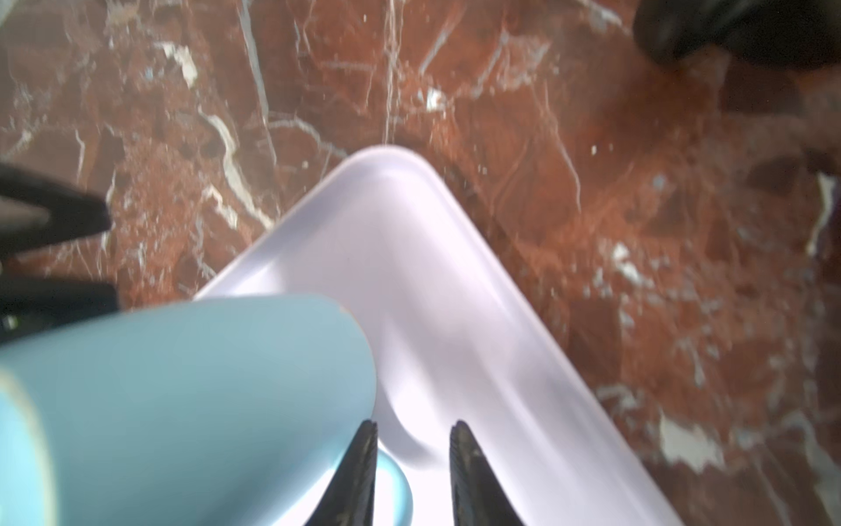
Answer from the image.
how much up/down does the arm need to go, in the end effector's frame, to face the handle at <397, 482> straight on
(Unit: m) Answer in JSON. Count up as positive. -> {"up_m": -0.055}
State the lateral offset of the handle at <397, 482> with respect to the gripper tips. (Unit: m) Answer in JSON. Count left as positive. -> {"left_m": 0.004}
